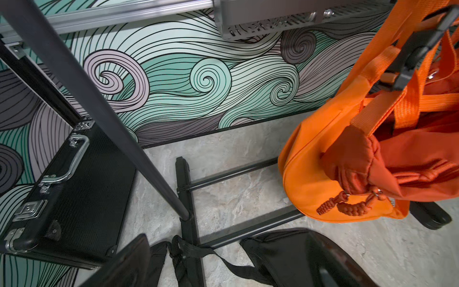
Vertical direction in the photo, the orange bag at (386, 62) to the black strap at (182, 250): down.
Horizontal move in the image needed to bring the black strap at (182, 250) to the orange bag at (386, 62): right.
With respect to the black case at (72, 233), the orange bag at (386, 62) is positioned to the right in the frame.
For the orange bag at (386, 62) versus the black case at (72, 233) in the camera frame, the vertical direction is up.
